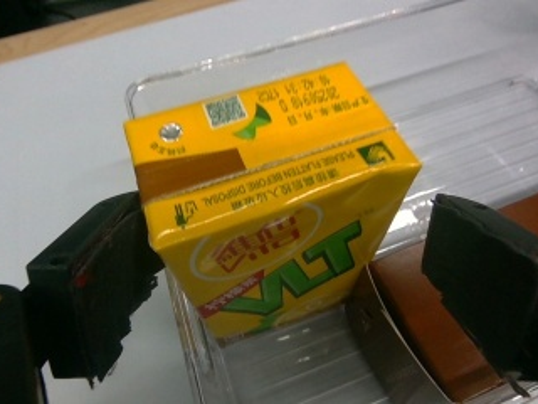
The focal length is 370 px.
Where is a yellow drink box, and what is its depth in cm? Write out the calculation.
Position in the image: (276, 164)
Endpoints: (151, 237), (418, 164)
Span in the image = sqrt((418 - 151)^2 + (237 - 164)^2) = 277 px
Actual span: about 6.2 cm
Distance from the camera = focal length * actual span / span in the image = 370 * 6.2 / 277 = 8.3 cm
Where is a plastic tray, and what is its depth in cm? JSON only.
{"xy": [483, 71], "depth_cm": 26.1}
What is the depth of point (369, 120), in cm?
9.0
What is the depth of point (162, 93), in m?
0.27
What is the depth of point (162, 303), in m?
0.19
